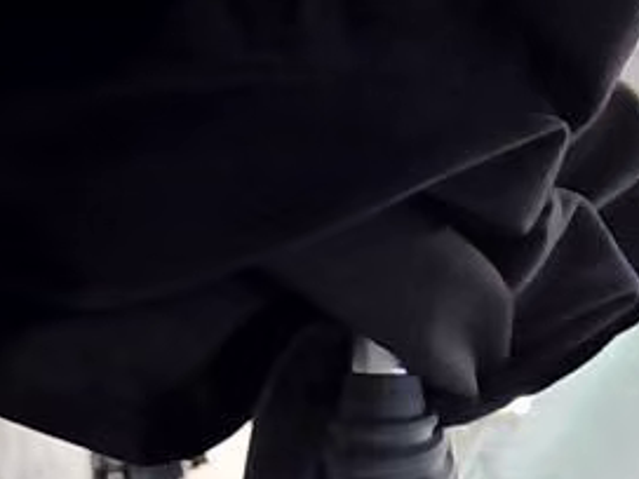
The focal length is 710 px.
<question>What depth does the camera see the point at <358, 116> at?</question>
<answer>About 115 mm</answer>
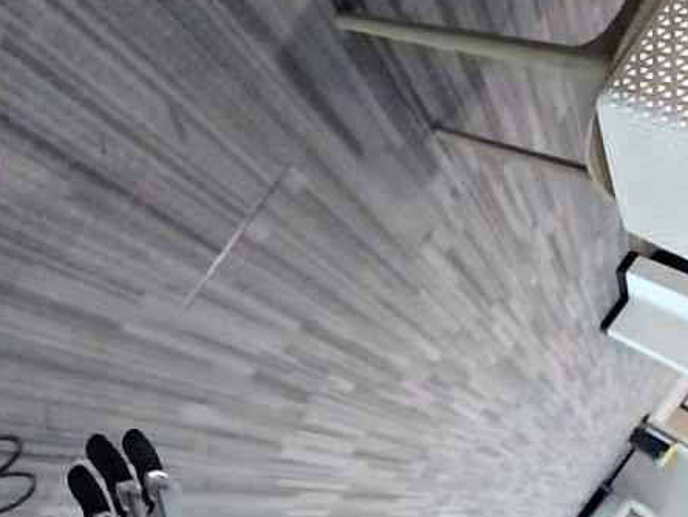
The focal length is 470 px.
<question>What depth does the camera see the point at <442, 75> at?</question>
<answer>About 1021 mm</answer>
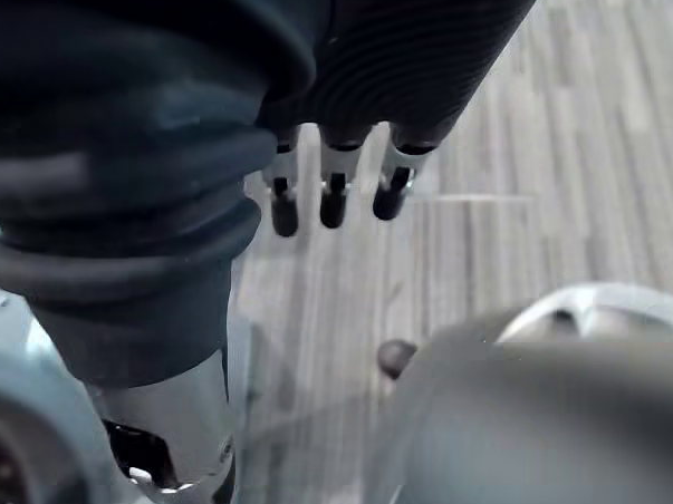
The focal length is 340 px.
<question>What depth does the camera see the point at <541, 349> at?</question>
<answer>About 146 mm</answer>
